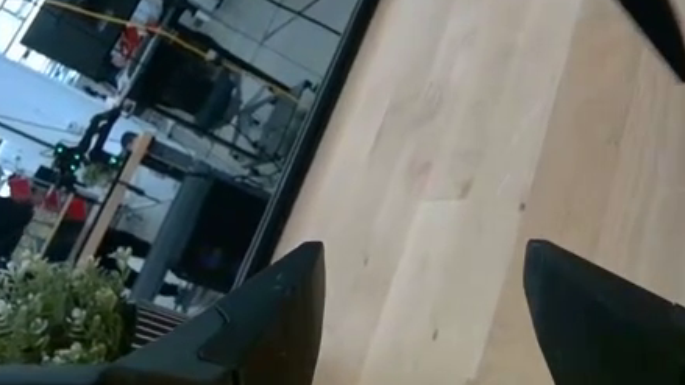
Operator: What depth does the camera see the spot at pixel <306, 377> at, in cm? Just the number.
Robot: 9.5
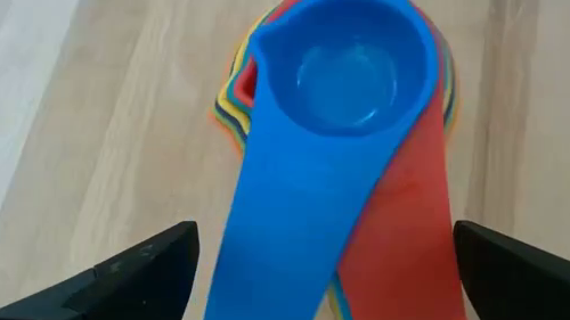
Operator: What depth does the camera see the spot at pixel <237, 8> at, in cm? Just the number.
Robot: 21.0
